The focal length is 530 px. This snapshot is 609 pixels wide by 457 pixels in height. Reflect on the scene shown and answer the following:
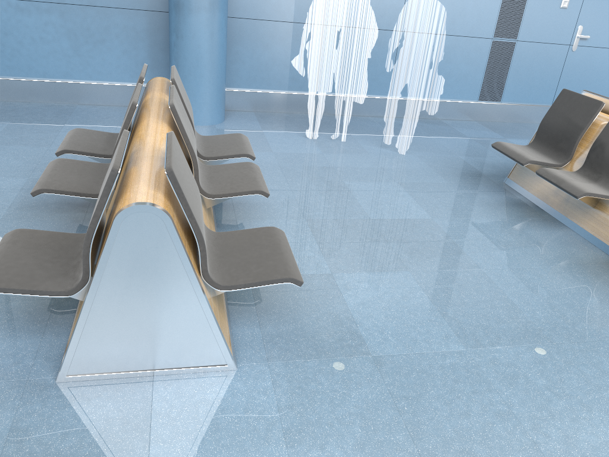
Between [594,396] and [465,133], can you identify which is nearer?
[594,396]

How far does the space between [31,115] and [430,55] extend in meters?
4.01

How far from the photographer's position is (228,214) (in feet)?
12.2

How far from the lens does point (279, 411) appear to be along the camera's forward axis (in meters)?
2.11

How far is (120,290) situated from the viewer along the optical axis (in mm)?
2016

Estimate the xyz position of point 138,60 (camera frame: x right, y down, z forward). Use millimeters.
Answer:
(-1838, -1858, 5853)

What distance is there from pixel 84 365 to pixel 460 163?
4.15 m

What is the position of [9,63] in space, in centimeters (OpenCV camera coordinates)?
(-313, -175, 560)

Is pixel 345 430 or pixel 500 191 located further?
pixel 500 191

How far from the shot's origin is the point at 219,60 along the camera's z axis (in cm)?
544

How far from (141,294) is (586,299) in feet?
8.36

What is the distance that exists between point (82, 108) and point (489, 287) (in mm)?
4699

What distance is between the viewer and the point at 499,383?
2388 millimetres

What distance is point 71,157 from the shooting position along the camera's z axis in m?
4.40

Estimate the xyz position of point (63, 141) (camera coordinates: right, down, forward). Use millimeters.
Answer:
(-1635, -592, 3584)

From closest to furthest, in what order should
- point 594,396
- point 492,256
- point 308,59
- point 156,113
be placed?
1. point 594,396
2. point 156,113
3. point 492,256
4. point 308,59

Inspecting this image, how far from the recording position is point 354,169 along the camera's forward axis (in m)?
4.82

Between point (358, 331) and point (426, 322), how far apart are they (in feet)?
1.29

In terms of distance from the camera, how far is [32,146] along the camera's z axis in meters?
4.55

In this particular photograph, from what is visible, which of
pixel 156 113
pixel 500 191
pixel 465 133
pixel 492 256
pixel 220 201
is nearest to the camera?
pixel 156 113

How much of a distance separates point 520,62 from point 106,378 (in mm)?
6500

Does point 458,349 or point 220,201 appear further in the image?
point 220,201

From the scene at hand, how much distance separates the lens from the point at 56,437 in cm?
190
